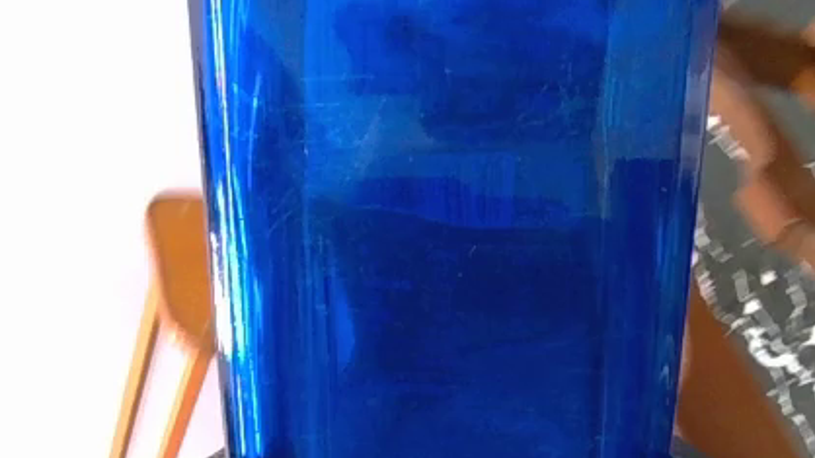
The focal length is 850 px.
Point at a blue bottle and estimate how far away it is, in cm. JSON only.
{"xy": [453, 22], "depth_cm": 9.3}
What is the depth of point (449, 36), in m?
0.093
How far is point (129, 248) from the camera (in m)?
0.714
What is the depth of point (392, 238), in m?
0.100
